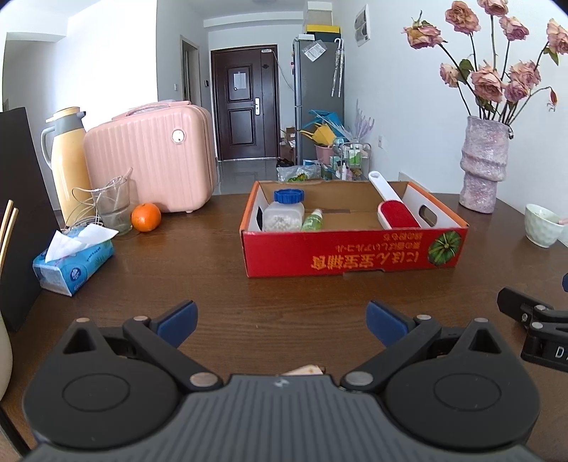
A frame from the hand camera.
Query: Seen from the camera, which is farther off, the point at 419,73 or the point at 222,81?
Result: The point at 222,81
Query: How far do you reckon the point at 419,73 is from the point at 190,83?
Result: 3.50 m
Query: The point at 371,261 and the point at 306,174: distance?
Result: 2.51 m
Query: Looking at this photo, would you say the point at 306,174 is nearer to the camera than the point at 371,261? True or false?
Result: False
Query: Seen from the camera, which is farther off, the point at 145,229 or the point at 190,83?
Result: The point at 190,83
